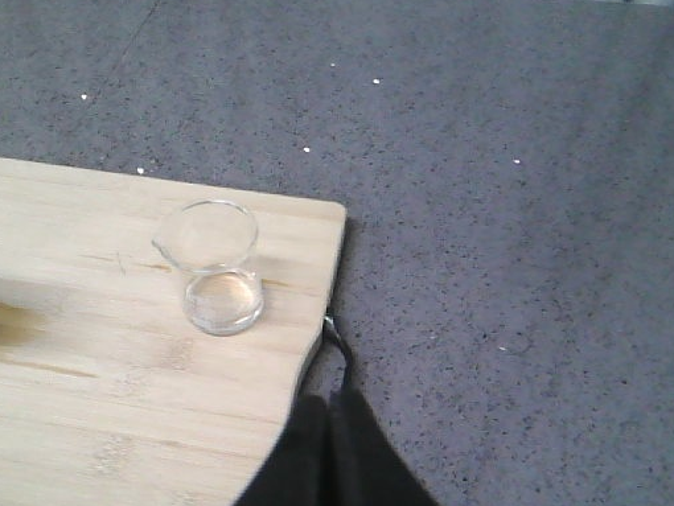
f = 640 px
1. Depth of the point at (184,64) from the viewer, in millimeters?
546mm.
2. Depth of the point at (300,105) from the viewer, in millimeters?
514mm.
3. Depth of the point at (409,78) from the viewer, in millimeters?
538mm.
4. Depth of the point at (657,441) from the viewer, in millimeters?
334mm.
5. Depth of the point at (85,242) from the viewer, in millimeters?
394mm.
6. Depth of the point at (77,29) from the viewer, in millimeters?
575mm.
